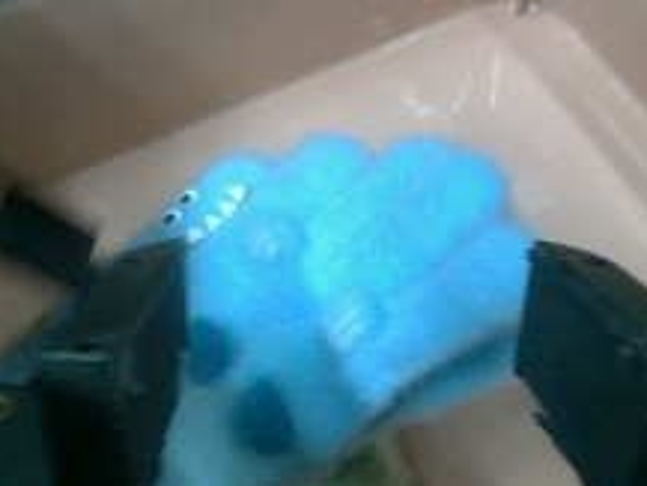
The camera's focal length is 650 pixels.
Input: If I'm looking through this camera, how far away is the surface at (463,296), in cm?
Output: About 11.4 cm from the camera.
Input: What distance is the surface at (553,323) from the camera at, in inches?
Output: Its depth is about 3.5 in.
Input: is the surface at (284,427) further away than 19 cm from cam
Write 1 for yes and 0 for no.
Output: 0
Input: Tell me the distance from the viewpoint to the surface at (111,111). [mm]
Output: 226 mm from the camera.
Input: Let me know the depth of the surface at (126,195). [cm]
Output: Somewhere near 23.6 cm.
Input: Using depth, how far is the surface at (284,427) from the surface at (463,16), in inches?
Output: Around 7.9 in.
